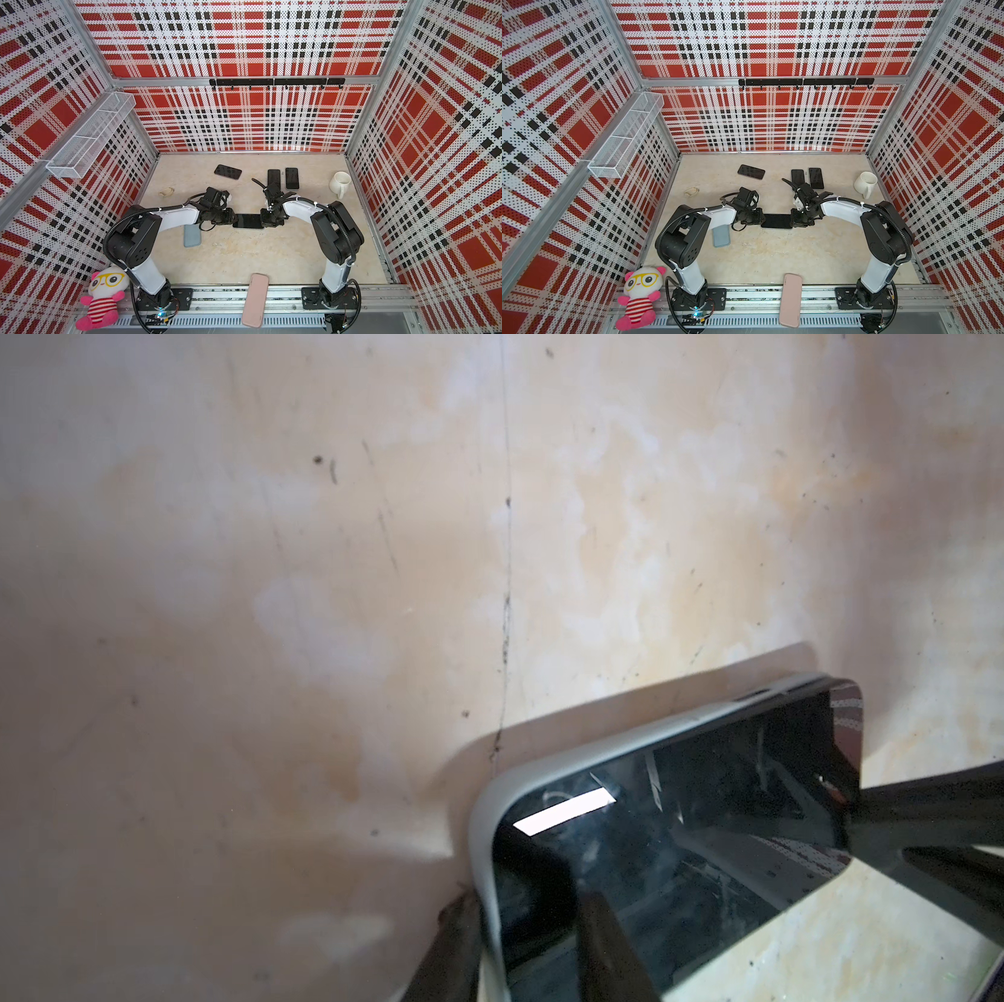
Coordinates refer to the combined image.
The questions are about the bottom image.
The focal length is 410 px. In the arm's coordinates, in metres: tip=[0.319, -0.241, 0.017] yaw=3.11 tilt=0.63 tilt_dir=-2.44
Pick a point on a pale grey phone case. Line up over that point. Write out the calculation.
Pale grey phone case: at (482, 829)
Spot straight below the gripper: (527, 921)
Gap right in the picture ≈ -0.011 m
Gap up in the picture ≈ 0.023 m
Picture right, in the arm's axes = (cos(yaw), sin(yaw)) = (cos(3.11), sin(3.11)) = (-1.000, 0.032)
Picture up, in the arm's axes = (-sin(yaw), cos(yaw)) = (-0.032, -1.000)
Move = gap right × picture right + gap up × picture up = -0.011 × (-1.000, 0.032) + 0.023 × (-0.032, -1.000) = (0.010, -0.023) m
Target = tip + move = (0.319, -0.241) + (0.010, -0.023) = (0.329, -0.264) m
Length of the move = √(0.010² + (-0.023)²) = 0.025 m
Lined up to begin with (within 0.02 m)? 0.025 ≥ 0.02, so no
